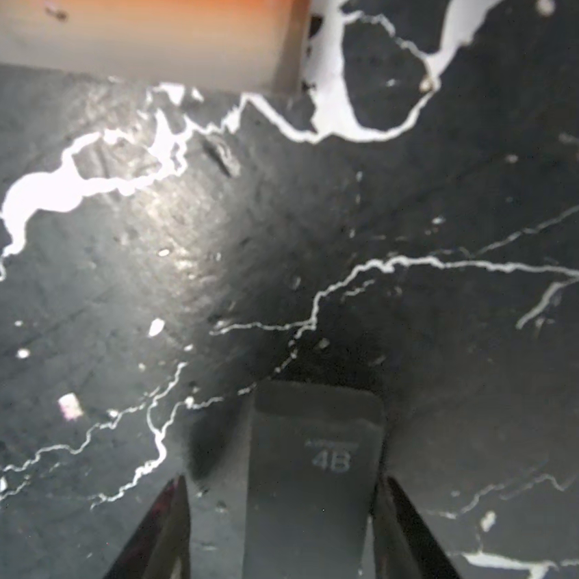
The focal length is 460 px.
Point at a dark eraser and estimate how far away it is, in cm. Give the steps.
Position in the image: (318, 427)
Endpoints: (248, 483), (371, 497)
Span in pixels = √((371 - 248)² + (497 - 483)²) = 124 px
Physical span ≈ 2.4 cm
Distance from the camera = focal length · physical span / span in pixels = 460 · 2.4 / 124 = 8.9 cm
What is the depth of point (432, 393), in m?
0.091
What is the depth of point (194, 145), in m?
0.079
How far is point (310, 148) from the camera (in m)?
0.078
